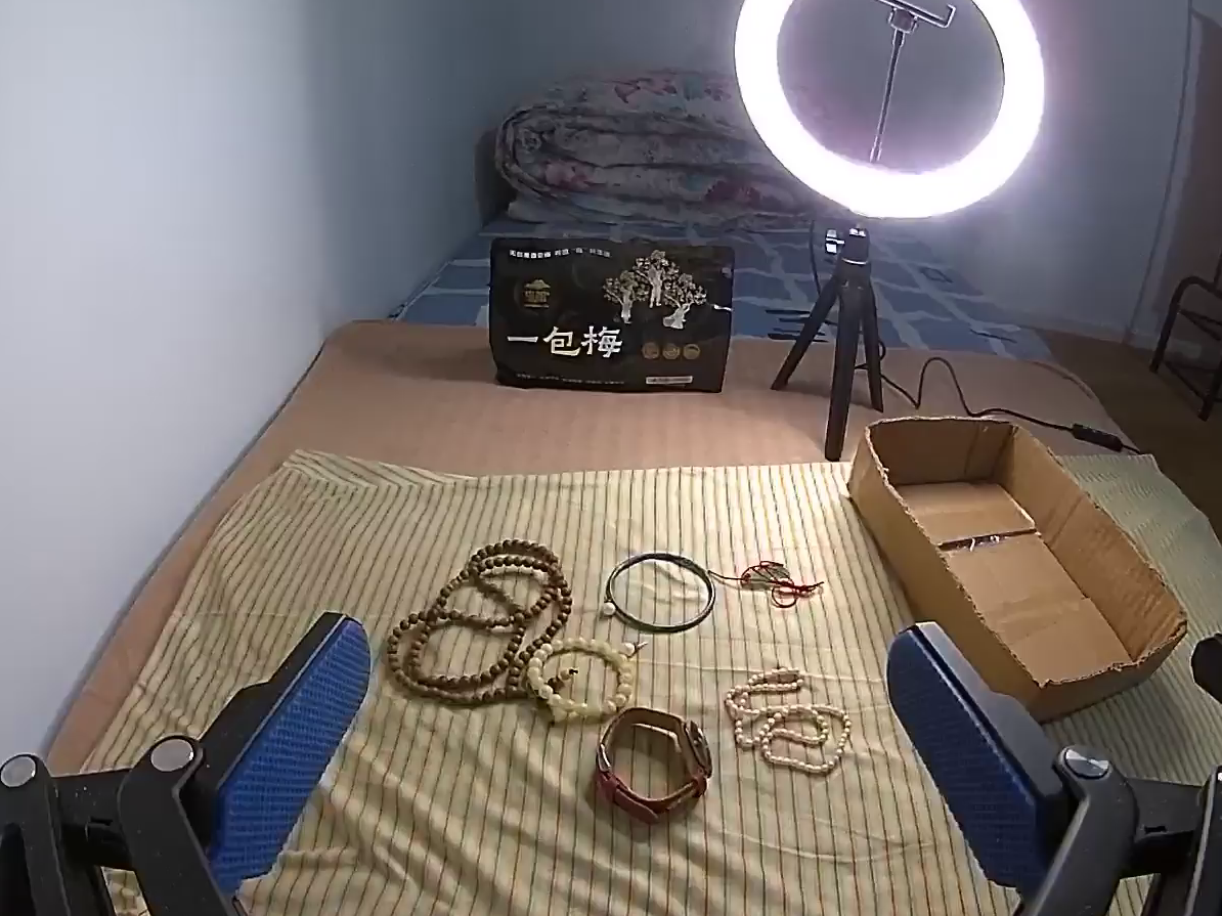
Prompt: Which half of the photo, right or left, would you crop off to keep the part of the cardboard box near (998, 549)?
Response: left

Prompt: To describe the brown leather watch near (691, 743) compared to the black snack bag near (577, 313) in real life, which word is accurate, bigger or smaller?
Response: smaller

